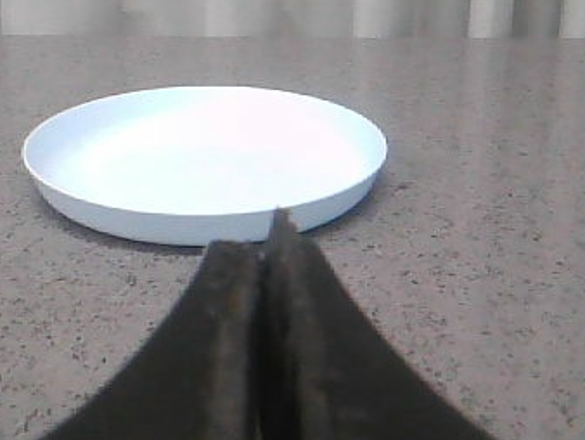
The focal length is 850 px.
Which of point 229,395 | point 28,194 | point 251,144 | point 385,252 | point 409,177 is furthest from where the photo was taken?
point 251,144

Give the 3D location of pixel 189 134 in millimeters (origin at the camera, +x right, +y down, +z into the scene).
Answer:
(-61, -50, 500)

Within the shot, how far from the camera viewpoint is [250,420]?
0.079 meters

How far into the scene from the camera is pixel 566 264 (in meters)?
0.366

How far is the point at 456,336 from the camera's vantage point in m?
0.314

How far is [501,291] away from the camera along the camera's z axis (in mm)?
344

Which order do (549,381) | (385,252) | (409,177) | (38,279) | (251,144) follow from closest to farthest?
(549,381)
(38,279)
(385,252)
(409,177)
(251,144)

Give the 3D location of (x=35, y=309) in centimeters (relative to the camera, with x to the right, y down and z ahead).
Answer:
(-9.7, 3.3, 32.5)

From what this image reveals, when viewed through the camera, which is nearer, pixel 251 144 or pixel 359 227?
pixel 359 227

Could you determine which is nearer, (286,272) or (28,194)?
(286,272)

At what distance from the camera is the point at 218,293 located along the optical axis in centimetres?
10.3

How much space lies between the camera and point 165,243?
1.204ft

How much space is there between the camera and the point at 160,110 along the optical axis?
1.665 feet

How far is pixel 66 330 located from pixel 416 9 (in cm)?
53.9

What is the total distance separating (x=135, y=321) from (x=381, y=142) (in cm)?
17.5

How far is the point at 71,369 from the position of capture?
0.290 metres

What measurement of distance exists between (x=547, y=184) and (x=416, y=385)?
0.381 metres

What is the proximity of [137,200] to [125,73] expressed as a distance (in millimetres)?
243

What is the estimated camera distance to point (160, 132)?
496 millimetres

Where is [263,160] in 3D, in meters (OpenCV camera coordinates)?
(-0.016, -0.033, 0.468)

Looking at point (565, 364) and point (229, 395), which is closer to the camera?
point (229, 395)

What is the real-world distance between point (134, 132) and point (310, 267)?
395 mm

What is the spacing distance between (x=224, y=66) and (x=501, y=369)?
412mm
